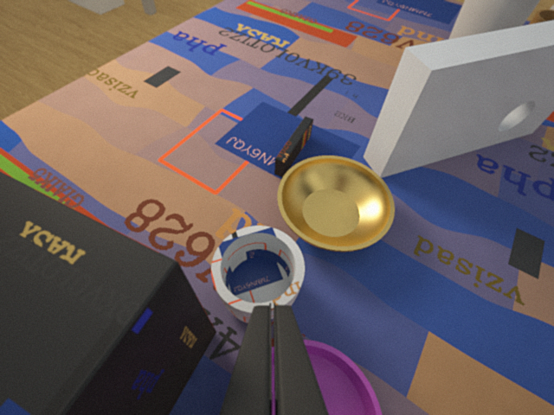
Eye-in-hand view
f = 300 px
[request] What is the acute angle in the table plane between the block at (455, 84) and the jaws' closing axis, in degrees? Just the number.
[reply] 20
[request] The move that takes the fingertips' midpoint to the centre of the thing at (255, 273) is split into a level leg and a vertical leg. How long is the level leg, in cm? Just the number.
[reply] 3.1
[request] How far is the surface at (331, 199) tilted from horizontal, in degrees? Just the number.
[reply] 0
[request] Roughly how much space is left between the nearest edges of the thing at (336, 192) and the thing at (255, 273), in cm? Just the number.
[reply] 1.2
